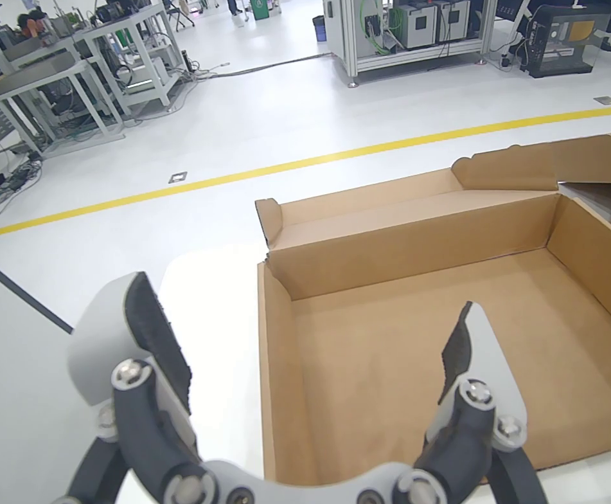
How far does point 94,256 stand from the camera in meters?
1.769

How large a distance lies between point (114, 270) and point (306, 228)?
5.229ft

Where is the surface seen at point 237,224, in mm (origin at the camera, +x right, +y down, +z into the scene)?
(-378, -154, 1742)

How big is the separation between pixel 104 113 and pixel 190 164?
1.933m

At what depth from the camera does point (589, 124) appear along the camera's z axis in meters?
1.892

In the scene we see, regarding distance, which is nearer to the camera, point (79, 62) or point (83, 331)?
point (83, 331)

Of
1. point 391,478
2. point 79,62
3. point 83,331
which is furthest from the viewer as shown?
point 79,62

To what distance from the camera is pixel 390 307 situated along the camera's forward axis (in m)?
0.319

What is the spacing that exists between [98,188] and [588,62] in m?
4.117

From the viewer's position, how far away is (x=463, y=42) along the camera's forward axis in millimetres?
2777

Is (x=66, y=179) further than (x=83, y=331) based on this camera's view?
Yes

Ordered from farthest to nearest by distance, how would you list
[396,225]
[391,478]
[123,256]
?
1. [123,256]
2. [396,225]
3. [391,478]

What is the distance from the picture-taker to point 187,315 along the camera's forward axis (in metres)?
0.367

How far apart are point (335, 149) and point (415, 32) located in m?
1.459

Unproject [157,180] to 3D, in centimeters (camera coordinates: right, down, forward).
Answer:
(-109.5, -53.0, 232.9)

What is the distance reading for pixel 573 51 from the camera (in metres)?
2.455

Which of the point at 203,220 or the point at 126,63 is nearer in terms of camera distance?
the point at 203,220

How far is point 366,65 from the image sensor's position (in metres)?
2.843

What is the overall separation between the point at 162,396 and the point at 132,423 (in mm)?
11

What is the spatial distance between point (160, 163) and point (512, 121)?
8.394 feet

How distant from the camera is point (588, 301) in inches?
10.99

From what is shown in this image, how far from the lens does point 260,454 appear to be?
23.7 centimetres

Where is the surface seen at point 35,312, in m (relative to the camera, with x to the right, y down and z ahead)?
(-0.439, 0.096, 0.472)
